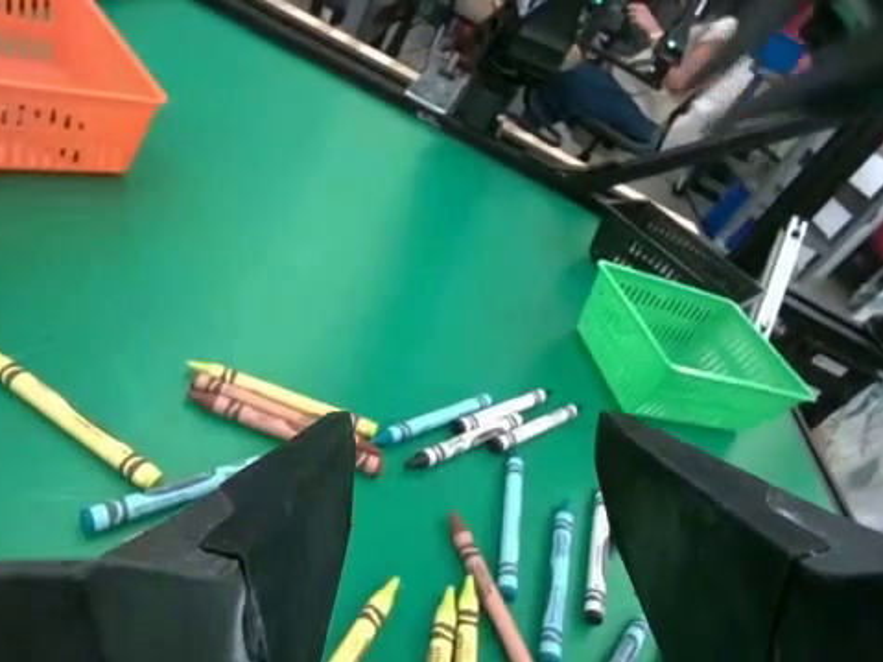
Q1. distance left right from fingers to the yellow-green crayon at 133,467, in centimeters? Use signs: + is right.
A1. -11.4

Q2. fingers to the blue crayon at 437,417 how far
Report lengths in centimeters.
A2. 19.9

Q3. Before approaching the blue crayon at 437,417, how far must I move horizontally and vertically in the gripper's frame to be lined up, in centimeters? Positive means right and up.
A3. -0.2, -8.9

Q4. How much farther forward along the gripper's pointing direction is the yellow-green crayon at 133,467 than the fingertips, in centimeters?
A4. 8.9

